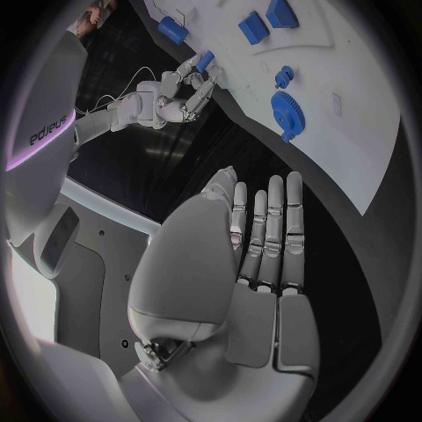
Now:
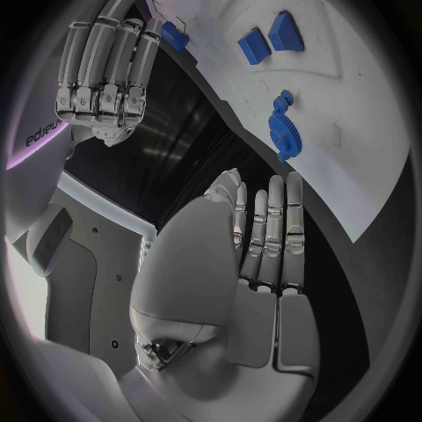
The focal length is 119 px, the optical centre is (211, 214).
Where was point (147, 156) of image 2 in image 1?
[149, 156]
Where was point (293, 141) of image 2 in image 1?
[296, 117]
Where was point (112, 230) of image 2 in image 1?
[118, 232]
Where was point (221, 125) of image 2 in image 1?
[222, 118]
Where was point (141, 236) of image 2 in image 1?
[147, 235]
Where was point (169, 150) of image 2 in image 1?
[171, 149]
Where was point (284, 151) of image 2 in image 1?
[288, 130]
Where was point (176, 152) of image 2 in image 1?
[178, 150]
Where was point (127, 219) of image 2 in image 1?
[133, 219]
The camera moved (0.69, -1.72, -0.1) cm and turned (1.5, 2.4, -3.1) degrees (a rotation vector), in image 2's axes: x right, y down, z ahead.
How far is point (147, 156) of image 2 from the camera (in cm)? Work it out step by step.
Same point in image 1: (149, 156)
Lens distortion: too large to triangulate
Depth ~ 97.1 cm
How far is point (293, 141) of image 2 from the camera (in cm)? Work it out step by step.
Same point in image 1: (296, 117)
Lens distortion: too large to triangulate
Depth ~ 11.9 cm
